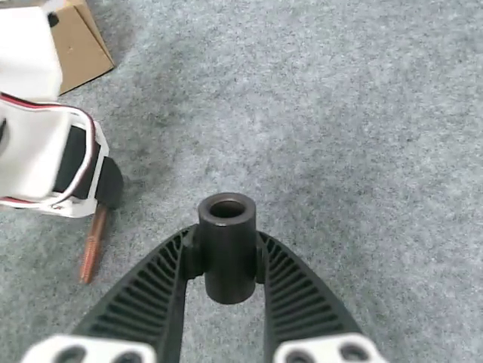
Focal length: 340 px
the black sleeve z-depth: 4 inches.
